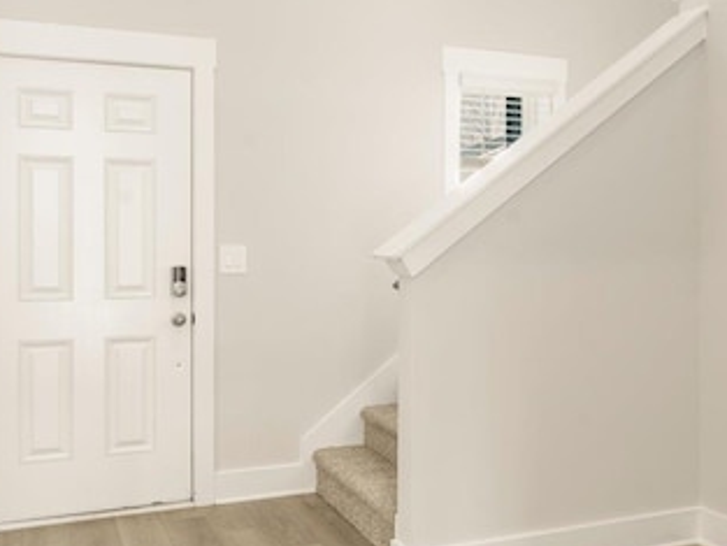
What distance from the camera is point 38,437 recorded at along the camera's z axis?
3464 millimetres

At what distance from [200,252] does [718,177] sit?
2.19m

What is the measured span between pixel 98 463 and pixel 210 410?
517mm

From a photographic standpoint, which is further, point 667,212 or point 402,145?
point 402,145

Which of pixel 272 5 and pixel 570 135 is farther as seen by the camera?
pixel 272 5

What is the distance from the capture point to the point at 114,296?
11.6ft

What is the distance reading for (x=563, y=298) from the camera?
2.95 metres

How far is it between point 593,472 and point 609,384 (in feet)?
1.09

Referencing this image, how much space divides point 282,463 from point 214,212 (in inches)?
48.0

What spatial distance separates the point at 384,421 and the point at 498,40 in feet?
6.94

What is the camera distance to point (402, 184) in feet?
13.3

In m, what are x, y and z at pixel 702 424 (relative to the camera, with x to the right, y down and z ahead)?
(1.35, 0.60, 3.22)

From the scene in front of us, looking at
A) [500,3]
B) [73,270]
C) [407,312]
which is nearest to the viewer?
[407,312]

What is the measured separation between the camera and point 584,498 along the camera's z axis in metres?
3.03

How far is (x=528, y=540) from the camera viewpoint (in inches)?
115

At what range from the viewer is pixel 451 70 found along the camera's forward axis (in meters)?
4.14

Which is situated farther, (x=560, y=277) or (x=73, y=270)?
(x=73, y=270)

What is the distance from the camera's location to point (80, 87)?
11.3 feet

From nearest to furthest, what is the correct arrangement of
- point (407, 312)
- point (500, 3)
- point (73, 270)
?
point (407, 312) → point (73, 270) → point (500, 3)

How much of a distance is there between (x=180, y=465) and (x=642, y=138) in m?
2.41

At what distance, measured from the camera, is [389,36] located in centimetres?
400

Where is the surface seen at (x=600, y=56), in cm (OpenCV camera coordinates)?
(137, -125, 462)

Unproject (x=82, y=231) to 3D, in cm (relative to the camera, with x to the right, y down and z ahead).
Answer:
(-120, -18, 348)
